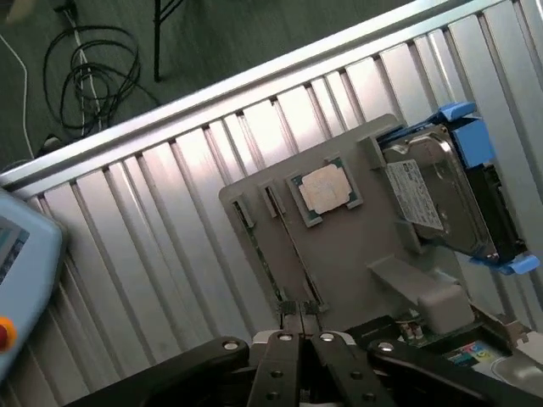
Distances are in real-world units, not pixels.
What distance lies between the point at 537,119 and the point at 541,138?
0.071 ft

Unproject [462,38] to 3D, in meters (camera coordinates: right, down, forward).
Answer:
(0.207, -0.182, 0.356)

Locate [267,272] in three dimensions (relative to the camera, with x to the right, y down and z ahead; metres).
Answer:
(-0.003, 0.070, 0.362)

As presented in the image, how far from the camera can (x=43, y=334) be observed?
373 millimetres

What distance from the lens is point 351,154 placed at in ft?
1.17

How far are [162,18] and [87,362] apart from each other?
3.438ft

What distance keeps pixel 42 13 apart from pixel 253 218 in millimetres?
1305

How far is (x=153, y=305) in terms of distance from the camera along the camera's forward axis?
1.226ft

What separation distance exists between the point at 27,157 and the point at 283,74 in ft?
3.93

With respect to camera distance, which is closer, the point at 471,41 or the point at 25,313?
the point at 25,313

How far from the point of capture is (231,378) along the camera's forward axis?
0.10 metres

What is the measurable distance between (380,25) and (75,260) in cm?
42.2

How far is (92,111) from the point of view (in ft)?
3.80

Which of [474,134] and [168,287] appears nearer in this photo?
[474,134]

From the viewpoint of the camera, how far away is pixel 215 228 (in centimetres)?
36.9

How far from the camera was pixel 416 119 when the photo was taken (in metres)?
0.36

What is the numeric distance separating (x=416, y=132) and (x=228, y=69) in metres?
1.01

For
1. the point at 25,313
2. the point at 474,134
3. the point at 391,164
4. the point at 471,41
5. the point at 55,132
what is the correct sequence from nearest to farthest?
the point at 474,134 < the point at 391,164 < the point at 25,313 < the point at 471,41 < the point at 55,132

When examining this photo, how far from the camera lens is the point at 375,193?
35.7 cm

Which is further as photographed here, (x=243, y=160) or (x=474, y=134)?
(x=243, y=160)

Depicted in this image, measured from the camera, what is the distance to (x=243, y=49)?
1.14 meters

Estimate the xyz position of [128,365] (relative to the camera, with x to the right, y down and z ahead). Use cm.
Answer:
(-16.2, 18.0, 37.7)

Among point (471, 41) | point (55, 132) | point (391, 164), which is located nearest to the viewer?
point (391, 164)
